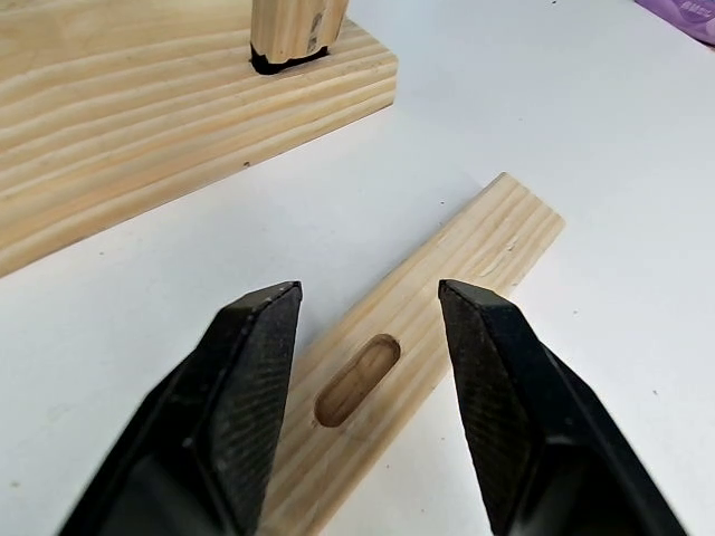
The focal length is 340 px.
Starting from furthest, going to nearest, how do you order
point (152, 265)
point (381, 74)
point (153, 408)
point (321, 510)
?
point (381, 74) > point (152, 265) > point (321, 510) > point (153, 408)

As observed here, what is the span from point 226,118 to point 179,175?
0.105ft

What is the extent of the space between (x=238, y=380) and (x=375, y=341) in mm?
65

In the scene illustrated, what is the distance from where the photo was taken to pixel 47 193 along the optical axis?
119 mm

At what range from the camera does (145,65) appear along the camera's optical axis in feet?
0.49

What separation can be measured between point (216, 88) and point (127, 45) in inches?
1.94

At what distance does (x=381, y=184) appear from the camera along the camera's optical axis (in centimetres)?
17.4

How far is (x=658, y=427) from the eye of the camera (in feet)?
0.42

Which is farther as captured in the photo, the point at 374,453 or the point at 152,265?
the point at 152,265

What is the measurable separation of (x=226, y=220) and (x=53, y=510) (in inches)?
4.35

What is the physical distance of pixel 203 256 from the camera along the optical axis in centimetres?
14.0

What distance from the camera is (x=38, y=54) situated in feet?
0.47

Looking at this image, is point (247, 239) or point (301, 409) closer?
point (301, 409)

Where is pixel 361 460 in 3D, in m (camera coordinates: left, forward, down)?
(0.001, 0.099, 0.053)

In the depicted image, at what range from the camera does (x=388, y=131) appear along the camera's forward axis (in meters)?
0.20

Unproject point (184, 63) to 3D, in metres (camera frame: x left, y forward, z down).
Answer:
(0.082, 0.154, -0.098)

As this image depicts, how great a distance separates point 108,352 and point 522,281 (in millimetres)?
165

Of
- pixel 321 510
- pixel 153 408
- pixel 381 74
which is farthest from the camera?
pixel 381 74

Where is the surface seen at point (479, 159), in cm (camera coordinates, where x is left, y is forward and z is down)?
(-6.5, 19.3, -6.8)

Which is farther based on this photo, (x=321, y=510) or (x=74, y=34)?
(x=74, y=34)

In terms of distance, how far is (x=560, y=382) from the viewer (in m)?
0.06

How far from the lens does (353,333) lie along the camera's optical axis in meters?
0.12
